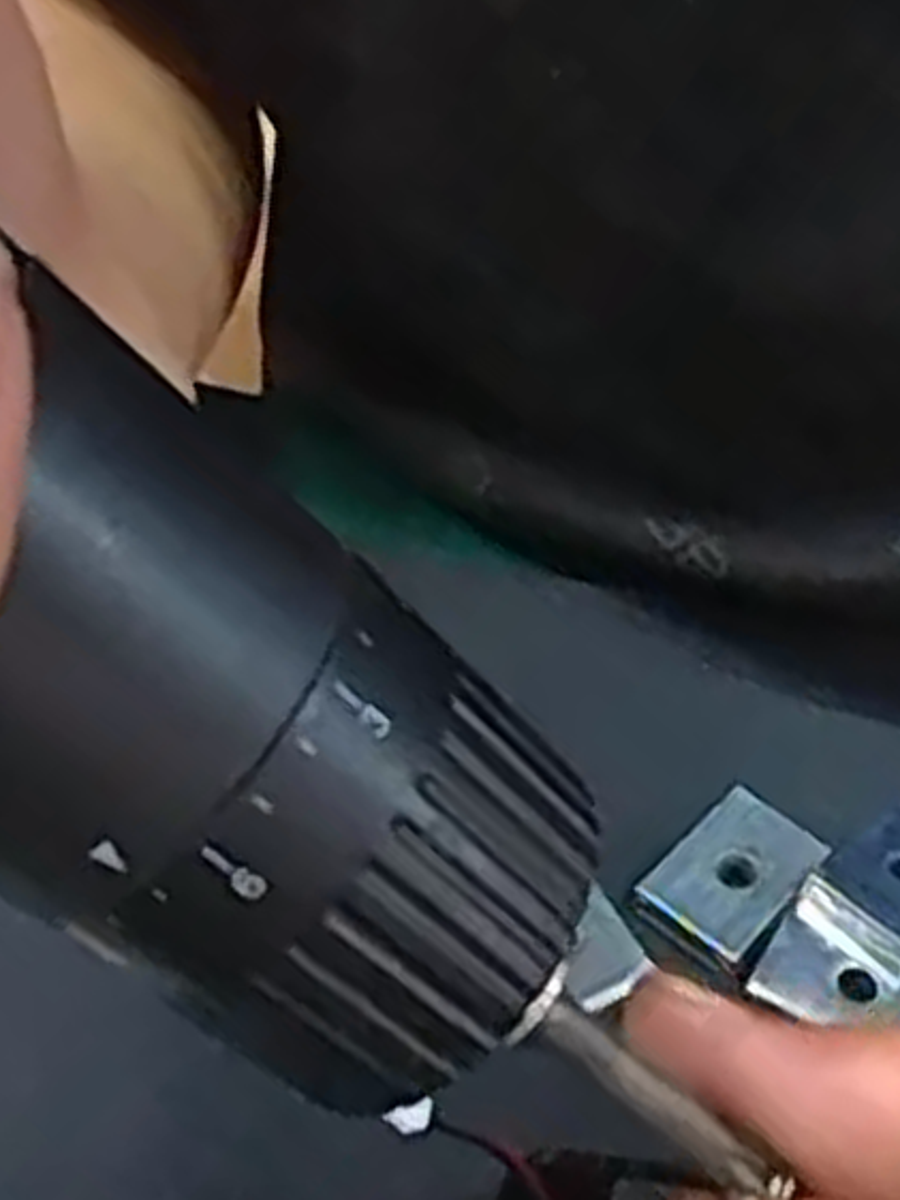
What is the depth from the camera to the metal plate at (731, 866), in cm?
25.9
